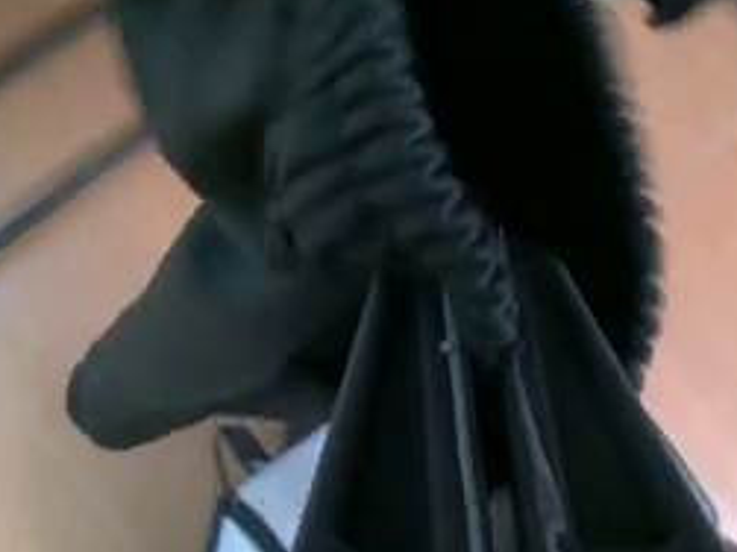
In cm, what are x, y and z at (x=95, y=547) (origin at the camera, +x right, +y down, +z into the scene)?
(-32.5, 32.4, 115.1)

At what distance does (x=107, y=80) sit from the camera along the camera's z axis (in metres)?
1.239

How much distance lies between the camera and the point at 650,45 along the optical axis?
4.623ft

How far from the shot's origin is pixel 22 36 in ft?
4.052

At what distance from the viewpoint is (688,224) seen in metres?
1.372

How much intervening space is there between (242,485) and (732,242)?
82.0 centimetres

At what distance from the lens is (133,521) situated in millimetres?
1164

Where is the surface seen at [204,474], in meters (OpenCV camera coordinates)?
(-0.201, 0.244, 1.187)

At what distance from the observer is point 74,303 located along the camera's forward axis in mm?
1196

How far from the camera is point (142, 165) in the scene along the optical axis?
4.045 feet

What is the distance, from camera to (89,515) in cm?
115.6

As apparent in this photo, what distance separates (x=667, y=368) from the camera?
1319 millimetres

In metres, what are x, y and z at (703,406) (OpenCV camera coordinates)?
(0.468, 0.183, 1.329)
